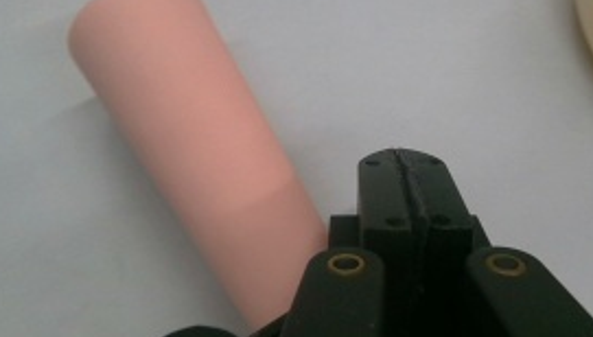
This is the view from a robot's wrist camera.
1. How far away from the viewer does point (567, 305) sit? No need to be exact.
Maybe 0.06 metres.
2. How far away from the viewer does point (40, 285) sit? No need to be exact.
Maybe 0.11 metres.
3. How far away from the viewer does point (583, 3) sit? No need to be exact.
Maybe 0.14 metres.
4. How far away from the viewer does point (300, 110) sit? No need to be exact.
Maybe 0.13 metres.
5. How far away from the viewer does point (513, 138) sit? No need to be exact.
Maybe 0.13 metres.
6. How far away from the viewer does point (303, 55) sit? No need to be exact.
Maybe 0.13 metres.
